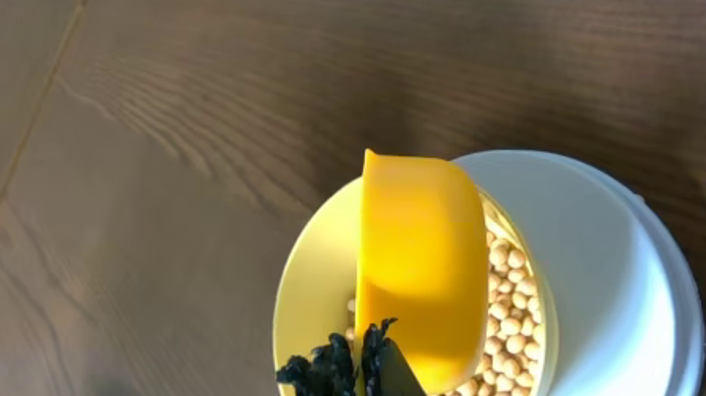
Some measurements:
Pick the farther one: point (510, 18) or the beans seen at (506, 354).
point (510, 18)
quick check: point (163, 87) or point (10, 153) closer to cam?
point (163, 87)
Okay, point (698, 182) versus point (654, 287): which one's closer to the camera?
point (654, 287)
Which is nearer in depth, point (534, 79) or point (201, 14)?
point (534, 79)
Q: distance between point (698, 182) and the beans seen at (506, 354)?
10.7cm
